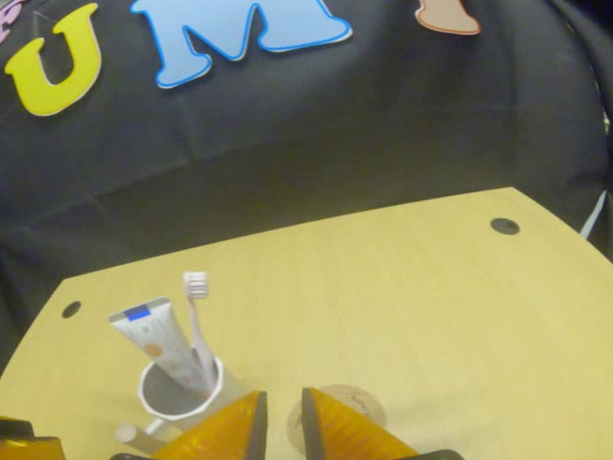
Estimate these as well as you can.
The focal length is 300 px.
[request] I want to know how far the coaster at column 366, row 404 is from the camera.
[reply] 22.0 centimeters
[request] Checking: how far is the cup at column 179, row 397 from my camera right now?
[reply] 20.1 centimeters
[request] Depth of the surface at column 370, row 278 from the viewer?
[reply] 39.4 centimeters
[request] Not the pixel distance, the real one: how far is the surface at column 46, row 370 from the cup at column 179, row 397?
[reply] 35.0 centimeters
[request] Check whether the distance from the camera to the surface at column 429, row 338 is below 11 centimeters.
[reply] No
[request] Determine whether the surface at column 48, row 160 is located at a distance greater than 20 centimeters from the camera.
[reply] Yes
